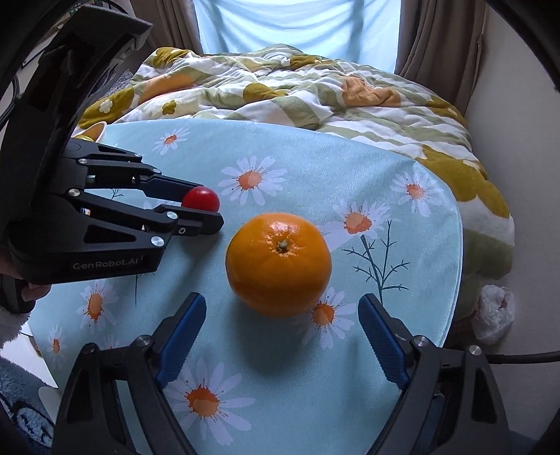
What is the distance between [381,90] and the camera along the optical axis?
1.780 feet

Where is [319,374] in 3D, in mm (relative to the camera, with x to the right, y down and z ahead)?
(24, 83, 111)

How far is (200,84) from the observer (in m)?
0.687

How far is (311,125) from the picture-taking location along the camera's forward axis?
1.651ft

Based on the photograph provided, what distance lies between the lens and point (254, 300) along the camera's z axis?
0.104m

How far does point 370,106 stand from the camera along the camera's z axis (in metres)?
0.554

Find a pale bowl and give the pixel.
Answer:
(94, 131)

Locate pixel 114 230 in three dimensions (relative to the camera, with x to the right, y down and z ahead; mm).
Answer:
(-75, -4, 76)

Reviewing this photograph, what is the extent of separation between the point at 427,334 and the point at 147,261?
0.506 ft

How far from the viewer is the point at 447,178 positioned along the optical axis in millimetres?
287

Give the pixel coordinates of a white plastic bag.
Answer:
[494,313]

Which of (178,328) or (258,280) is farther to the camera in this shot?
(258,280)

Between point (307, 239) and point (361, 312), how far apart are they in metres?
0.051

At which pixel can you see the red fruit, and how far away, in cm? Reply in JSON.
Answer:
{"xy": [201, 197], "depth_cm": 14.8}

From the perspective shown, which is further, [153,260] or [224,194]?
[224,194]

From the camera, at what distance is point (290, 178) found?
7.16 inches

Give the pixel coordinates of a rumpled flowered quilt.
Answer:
(298,87)

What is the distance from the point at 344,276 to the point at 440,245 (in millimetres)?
81

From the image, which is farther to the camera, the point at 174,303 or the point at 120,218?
the point at 174,303

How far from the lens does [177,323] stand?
78mm

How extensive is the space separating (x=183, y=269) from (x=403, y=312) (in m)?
0.161
